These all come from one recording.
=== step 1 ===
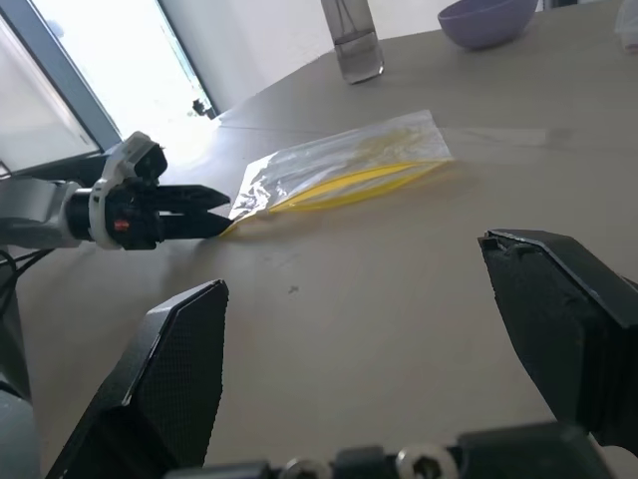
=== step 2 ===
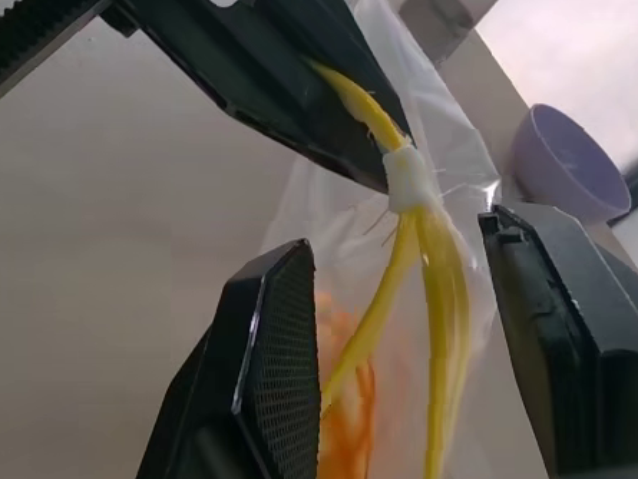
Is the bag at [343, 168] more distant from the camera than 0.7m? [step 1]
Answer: No
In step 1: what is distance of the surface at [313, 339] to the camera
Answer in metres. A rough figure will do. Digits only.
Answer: 0.24
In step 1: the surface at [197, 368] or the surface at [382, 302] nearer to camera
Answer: surface at [197, 368]
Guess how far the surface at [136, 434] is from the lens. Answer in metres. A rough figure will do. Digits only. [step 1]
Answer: 0.06
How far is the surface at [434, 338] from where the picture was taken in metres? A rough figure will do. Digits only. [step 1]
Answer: 0.21
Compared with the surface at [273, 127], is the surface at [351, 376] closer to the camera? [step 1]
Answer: Yes
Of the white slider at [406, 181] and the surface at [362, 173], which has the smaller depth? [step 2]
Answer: white slider at [406, 181]
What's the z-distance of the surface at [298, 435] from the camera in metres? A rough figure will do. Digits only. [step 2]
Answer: 0.08
